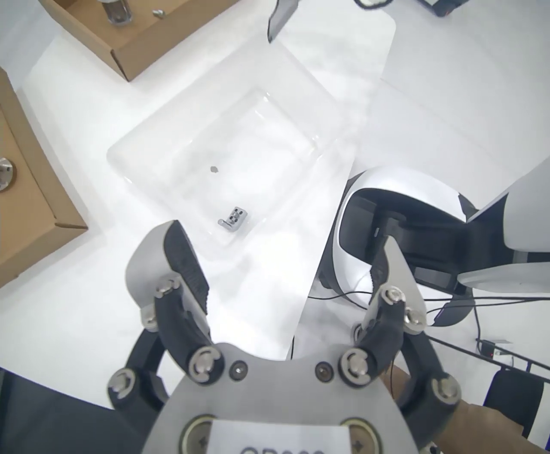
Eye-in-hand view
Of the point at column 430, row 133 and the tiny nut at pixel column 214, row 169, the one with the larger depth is the point at column 430, row 133.
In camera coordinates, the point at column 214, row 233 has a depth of 13.9 inches.
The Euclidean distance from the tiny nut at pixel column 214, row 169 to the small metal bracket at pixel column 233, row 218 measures 3.7 inches.
